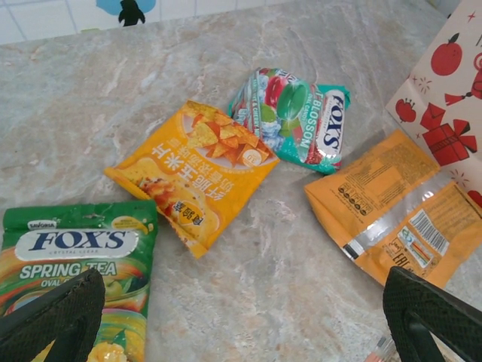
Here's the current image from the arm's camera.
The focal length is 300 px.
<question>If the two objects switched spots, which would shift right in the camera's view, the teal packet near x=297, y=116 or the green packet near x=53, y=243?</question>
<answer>the green packet</answer>
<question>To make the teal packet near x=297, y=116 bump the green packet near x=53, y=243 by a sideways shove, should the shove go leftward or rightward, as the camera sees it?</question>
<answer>leftward</answer>
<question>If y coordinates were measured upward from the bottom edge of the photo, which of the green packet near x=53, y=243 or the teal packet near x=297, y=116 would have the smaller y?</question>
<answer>the green packet</answer>
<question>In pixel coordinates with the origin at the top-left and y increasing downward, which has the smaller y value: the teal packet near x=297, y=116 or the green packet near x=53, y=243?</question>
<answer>the teal packet</answer>
